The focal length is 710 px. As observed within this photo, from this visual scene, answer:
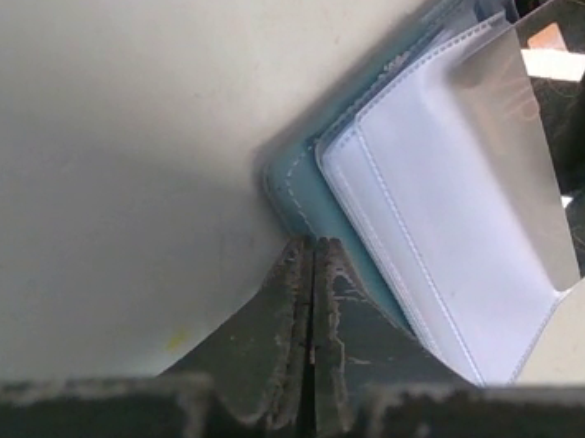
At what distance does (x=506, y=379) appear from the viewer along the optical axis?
188 mm

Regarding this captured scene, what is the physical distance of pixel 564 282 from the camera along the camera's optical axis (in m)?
0.194

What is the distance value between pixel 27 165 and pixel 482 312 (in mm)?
114

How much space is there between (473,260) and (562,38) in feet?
0.187

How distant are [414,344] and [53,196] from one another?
64 mm

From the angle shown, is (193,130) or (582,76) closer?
(193,130)

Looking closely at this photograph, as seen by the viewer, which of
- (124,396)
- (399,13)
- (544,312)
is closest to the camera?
(124,396)

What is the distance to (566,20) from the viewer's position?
160 mm

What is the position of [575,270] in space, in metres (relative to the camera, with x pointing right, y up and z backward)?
(0.078, -0.014, -0.193)

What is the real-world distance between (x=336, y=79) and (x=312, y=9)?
1.6 centimetres

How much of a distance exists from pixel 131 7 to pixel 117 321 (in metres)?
0.055

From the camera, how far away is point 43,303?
120 millimetres

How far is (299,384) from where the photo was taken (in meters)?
0.081

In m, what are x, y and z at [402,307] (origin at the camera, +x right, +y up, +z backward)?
(0.025, -0.020, -0.161)

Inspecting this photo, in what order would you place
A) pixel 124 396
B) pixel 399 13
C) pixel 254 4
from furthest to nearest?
pixel 399 13 → pixel 254 4 → pixel 124 396

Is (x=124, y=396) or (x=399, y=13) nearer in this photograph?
(x=124, y=396)

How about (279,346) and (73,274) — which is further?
(73,274)

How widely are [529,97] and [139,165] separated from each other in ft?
0.310

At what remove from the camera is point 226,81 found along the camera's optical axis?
136mm

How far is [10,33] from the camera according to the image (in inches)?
4.31

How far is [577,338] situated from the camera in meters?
0.239

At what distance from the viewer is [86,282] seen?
124 mm

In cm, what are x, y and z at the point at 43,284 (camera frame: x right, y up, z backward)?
(-4.1, -1.1, -11.9)
